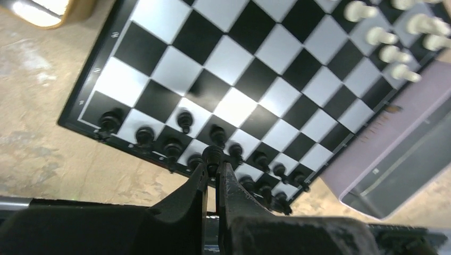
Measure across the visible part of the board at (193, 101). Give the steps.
Actual span ≈ 32.0 cm
Edge pixels: (67, 101), (389, 101)
Span in pixels = 389 - 67 = 322 px
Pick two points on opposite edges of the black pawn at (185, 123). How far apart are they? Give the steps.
Actual span ≈ 2.1 cm
Edge pixels: (185, 111), (185, 134)
Span in pixels = 134 - 111 = 23 px
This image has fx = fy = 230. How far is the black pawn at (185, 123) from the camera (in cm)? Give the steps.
Distance from the camera = focal length * actual span / span in pixels = 230 * 2.1 / 23 = 21.0 cm
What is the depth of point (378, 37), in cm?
20.5
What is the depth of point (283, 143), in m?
0.251
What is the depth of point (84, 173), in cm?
23.7
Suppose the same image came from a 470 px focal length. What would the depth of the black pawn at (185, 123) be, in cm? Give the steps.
Distance from the camera = focal length * actual span / span in pixels = 470 * 2.1 / 23 = 42.9 cm
